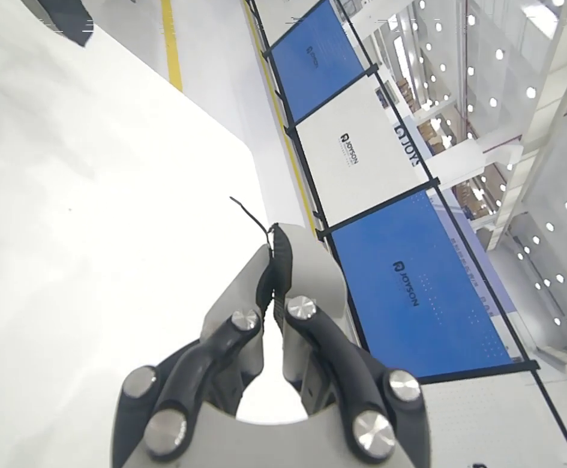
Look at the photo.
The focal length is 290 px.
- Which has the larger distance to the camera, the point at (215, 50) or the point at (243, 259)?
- The point at (215, 50).
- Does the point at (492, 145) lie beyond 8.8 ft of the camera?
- Yes.
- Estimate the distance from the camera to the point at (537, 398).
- 4.9 ft.
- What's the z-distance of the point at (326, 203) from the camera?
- 8.8 ft.
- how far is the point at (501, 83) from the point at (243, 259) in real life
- 21.9 ft.
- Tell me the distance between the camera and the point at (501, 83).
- 16.6 ft.
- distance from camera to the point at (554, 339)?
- 19.1 ft.
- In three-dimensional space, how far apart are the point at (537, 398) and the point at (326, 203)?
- 6.5 ft.
